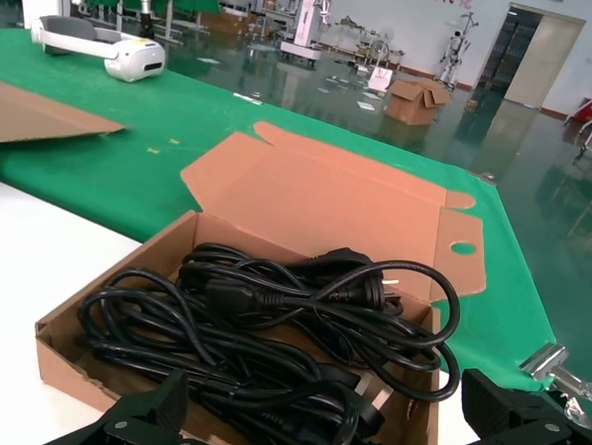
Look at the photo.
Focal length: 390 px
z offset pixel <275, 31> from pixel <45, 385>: 6.37 meters
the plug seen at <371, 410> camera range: 0.25 meters
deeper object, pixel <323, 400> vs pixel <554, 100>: pixel <554, 100>
